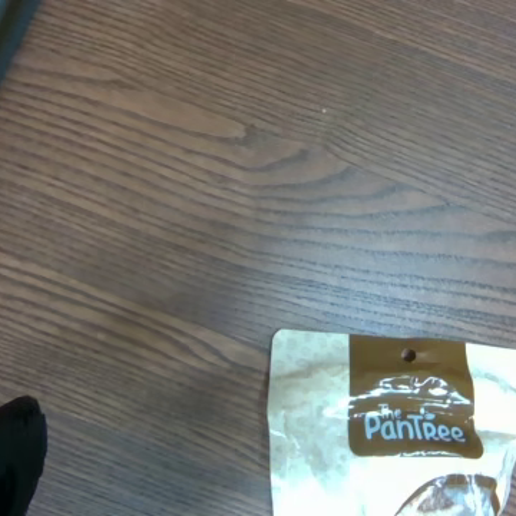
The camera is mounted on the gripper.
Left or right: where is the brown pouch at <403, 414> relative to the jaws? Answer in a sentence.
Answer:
Compared with the jaws, the brown pouch at <403, 414> is off to the right.
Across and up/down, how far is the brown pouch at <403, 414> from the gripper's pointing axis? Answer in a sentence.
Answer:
The in-plane displacement from the gripper axis to the brown pouch at <403, 414> amounts to 0.065 metres to the right and 0.110 metres down.
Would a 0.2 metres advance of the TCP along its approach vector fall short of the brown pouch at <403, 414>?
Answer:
no
